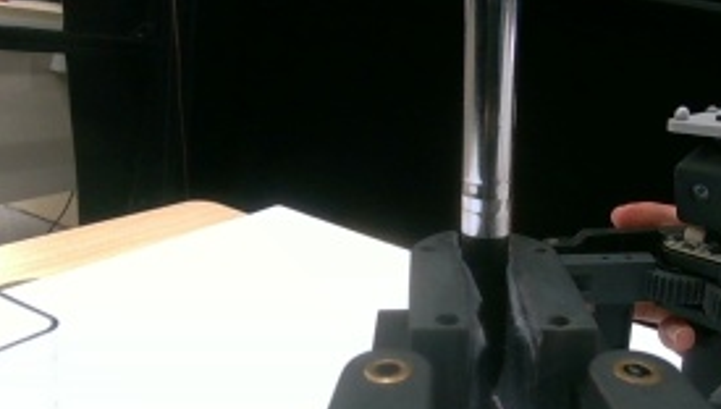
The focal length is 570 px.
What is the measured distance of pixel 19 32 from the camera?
1090mm

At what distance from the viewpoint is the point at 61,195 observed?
1.86 metres

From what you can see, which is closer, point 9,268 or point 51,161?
point 9,268

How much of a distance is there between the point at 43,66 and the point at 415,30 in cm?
99.4

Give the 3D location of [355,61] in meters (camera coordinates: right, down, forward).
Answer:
(-0.007, -0.315, 1.300)

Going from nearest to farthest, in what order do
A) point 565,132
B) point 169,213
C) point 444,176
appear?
point 169,213 < point 565,132 < point 444,176

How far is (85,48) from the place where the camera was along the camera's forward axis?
1209 millimetres

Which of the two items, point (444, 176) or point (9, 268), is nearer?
point (9, 268)

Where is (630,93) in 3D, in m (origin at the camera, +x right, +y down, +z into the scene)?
(0.494, -0.204, 1.006)

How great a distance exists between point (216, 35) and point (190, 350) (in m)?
1.22

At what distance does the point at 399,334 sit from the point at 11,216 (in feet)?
6.75

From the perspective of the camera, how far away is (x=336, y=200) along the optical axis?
1401 mm

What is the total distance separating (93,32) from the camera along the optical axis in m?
1.24

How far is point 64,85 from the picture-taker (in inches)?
64.65

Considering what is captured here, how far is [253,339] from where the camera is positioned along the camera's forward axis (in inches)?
14.08

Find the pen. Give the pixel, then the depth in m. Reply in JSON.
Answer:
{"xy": [491, 90], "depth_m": 0.090}

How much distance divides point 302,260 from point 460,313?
40.9 cm

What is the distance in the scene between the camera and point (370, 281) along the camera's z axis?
0.46m
